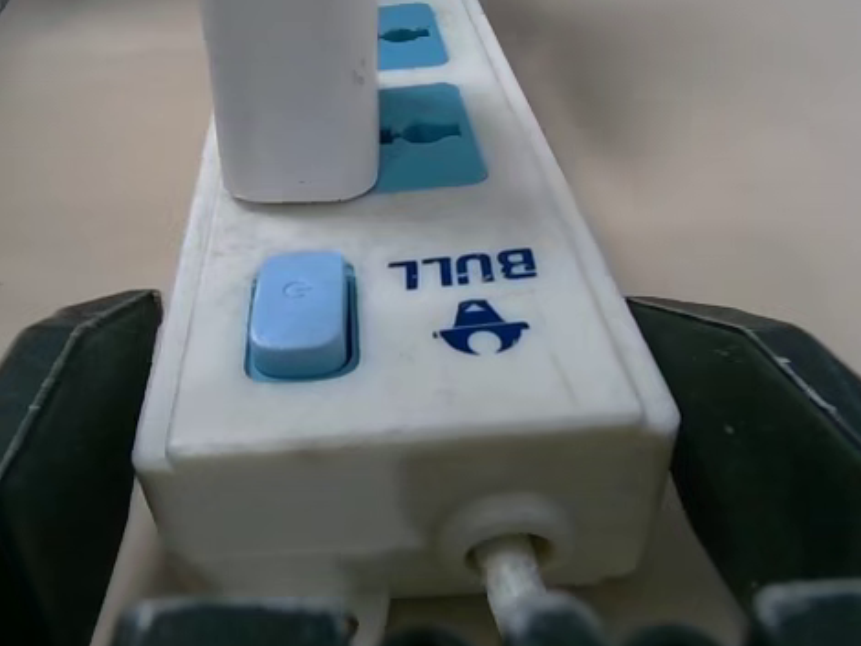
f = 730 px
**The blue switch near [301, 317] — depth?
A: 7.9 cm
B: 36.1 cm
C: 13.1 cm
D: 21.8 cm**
A

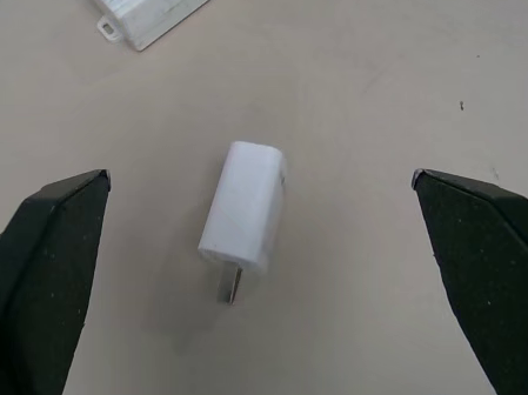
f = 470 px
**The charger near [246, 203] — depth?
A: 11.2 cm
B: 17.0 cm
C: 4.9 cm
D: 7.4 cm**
B

